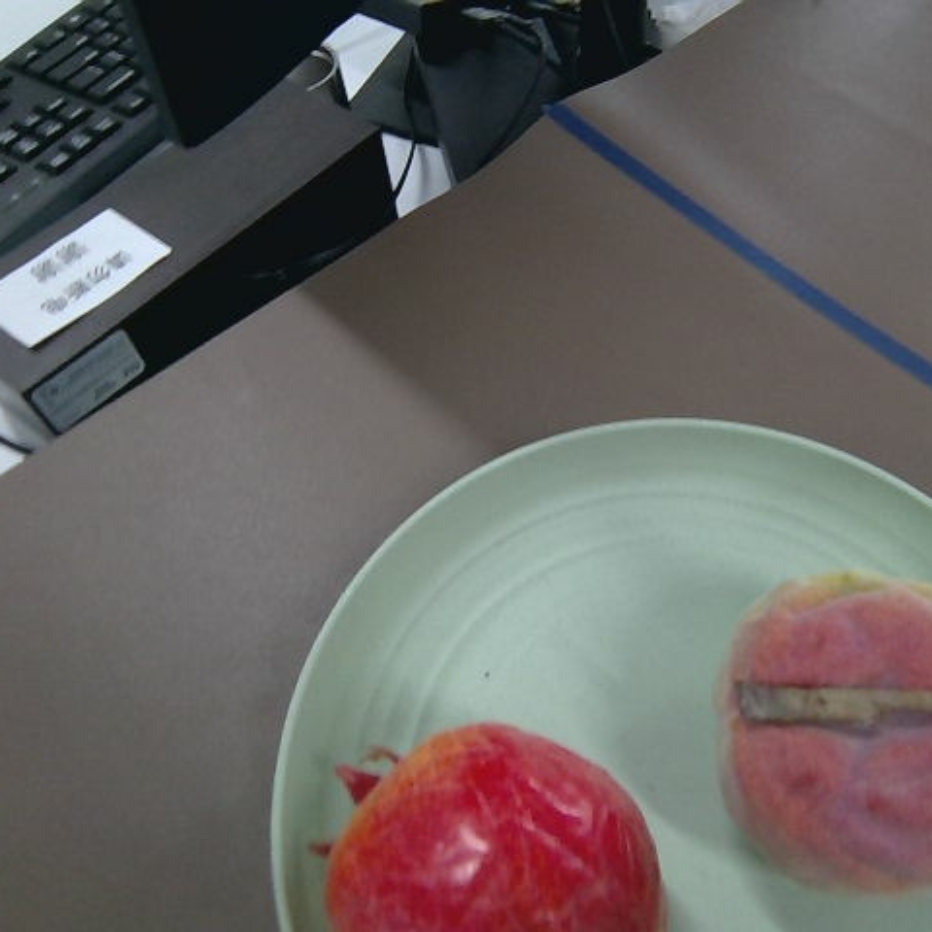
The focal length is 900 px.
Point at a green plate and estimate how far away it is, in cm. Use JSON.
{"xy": [499, 564], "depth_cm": 29.2}
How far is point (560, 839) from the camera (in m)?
0.189
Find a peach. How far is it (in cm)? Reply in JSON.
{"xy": [880, 731], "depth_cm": 20.4}
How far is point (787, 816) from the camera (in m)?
0.204
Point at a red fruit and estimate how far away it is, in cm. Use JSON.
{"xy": [492, 845], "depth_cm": 18.5}
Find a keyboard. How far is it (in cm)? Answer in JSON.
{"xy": [33, 138], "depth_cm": 54.9}
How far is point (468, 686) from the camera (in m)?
0.277
